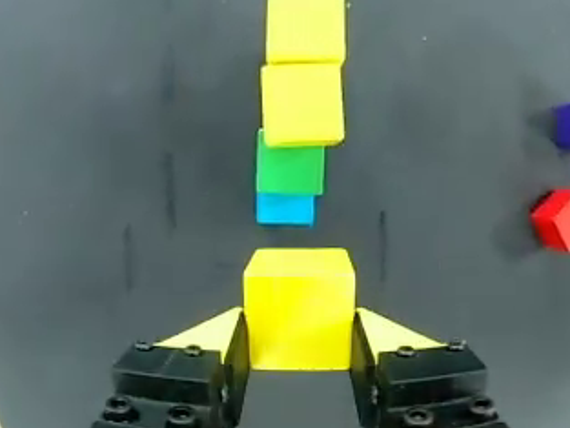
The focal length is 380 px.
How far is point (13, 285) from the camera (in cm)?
22.9
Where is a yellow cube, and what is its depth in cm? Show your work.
Position in the image: (299, 288)
Edge pixels: (244, 309), (354, 309)
Size in pixels = 354 - 244 = 110 px
Real size: about 3.1 cm
Depth = focal length * real size / size in pixels = 380 * 3.1 / 110 = 10.7 cm
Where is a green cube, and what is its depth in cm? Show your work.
Position in the image: (286, 170)
Edge pixels: (257, 162), (323, 162)
Size in pixels = 323 - 257 = 66 px
Real size: about 3.0 cm
Depth = focal length * real size / size in pixels = 380 * 3.0 / 66 = 17.3 cm
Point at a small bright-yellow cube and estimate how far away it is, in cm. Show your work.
Position in the image: (303, 101)
Edge pixels: (300, 64), (304, 144)
Size in pixels = sqrt((304 - 300)^2 + (144 - 64)^2) = 80 px
Real size: about 3.1 cm
Depth = focal length * real size / size in pixels = 380 * 3.1 / 80 = 14.7 cm
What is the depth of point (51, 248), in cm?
23.0
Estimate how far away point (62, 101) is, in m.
0.23
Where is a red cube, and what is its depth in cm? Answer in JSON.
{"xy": [561, 219], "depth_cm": 20.3}
